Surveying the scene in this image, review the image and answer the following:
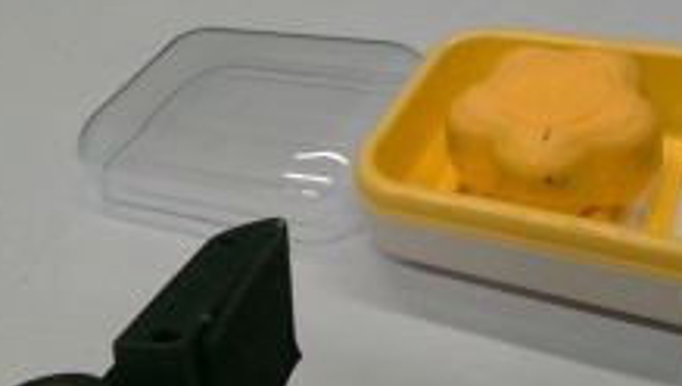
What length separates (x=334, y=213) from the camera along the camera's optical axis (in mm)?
247

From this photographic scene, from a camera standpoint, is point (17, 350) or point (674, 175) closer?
point (674, 175)

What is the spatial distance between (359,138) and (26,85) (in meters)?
0.197

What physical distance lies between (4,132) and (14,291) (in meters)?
0.113

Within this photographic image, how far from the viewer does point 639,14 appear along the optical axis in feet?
0.970

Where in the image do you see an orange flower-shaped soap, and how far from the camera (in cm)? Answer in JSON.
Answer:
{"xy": [555, 122], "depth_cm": 18.4}

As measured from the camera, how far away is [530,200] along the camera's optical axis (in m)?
0.183

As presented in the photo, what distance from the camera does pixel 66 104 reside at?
13.86 inches

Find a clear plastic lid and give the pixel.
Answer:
[232, 129]

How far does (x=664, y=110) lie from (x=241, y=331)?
189 millimetres

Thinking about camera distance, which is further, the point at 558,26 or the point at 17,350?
the point at 558,26

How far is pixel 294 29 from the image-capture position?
35.3 centimetres

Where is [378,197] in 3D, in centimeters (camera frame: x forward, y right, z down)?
(19.9, 1.2, 0.2)

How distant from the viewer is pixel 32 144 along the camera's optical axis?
33.2 centimetres

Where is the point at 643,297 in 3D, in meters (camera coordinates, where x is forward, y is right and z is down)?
(0.167, 0.079, 0.027)

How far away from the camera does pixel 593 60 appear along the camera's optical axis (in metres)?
0.201

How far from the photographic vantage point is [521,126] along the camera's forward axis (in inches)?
7.36

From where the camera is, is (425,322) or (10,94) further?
(10,94)

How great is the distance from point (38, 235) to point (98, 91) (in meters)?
0.098
